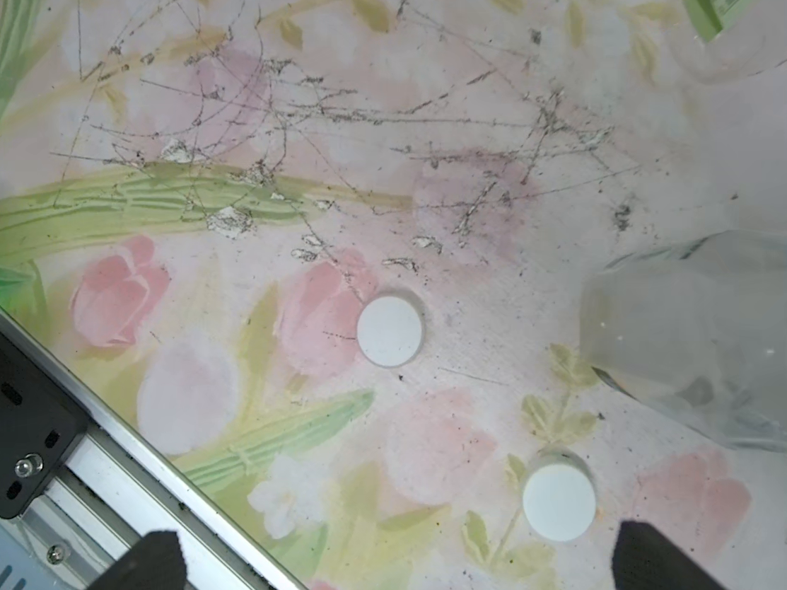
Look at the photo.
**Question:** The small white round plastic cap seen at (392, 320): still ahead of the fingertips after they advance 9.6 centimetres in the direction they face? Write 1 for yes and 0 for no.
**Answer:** 1

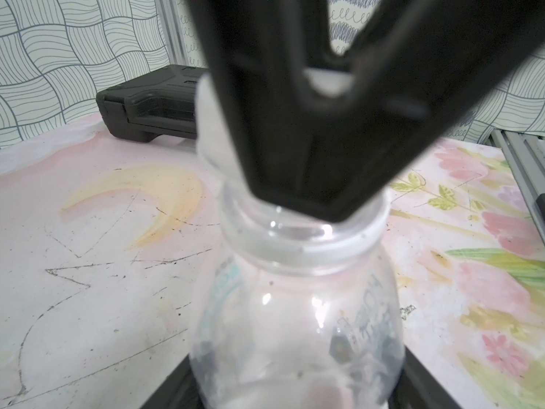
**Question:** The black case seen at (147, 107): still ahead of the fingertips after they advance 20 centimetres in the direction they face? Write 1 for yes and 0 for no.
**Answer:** 1

